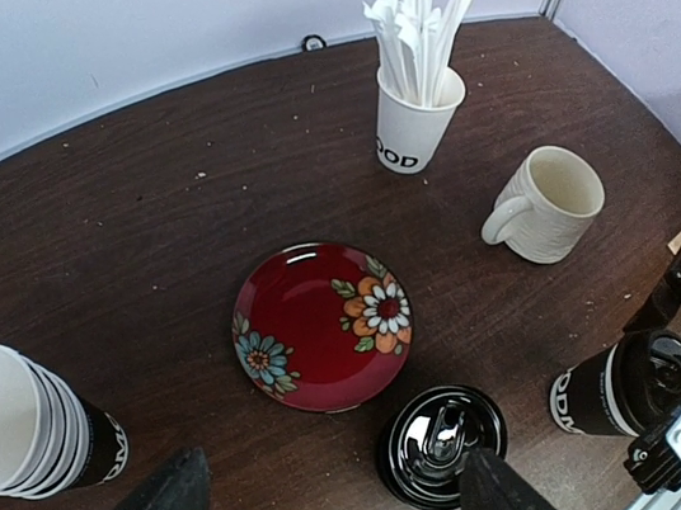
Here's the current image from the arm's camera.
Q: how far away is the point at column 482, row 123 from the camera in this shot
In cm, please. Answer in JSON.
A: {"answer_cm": 53.0}
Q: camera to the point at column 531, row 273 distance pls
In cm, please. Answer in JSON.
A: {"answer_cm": 42.3}
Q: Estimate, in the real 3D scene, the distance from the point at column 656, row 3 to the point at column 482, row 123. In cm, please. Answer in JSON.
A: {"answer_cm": 47.8}
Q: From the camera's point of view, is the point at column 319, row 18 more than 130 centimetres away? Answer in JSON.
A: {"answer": false}
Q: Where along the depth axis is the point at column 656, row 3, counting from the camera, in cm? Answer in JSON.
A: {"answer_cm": 53.7}
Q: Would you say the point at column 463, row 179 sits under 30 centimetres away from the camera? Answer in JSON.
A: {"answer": false}
